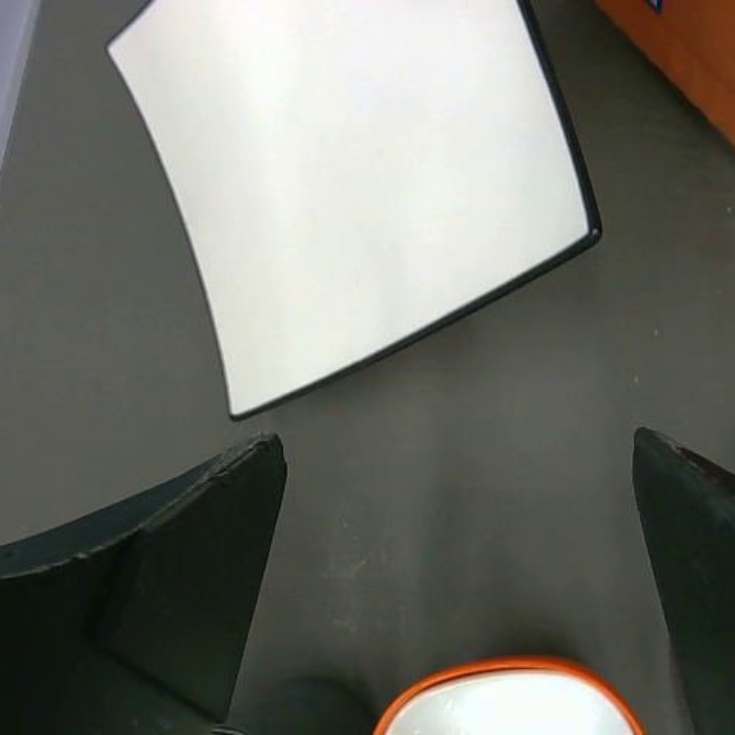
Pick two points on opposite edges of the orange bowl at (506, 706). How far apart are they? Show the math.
Actual size ≈ 8.4 cm
Edge pixels: (398, 695), (619, 695)
Apparent size = 619 - 398 = 221 px
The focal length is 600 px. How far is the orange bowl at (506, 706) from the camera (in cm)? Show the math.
Depth = focal length * actual size / apparent size = 600 * 8.4 / 221 = 22.8 cm
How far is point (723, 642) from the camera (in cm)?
9.7
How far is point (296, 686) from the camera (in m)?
0.304
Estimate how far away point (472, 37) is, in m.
0.204
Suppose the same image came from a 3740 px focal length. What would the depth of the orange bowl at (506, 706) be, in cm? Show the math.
Depth = focal length * actual size / apparent size = 3740 * 8.4 / 221 = 142.2 cm
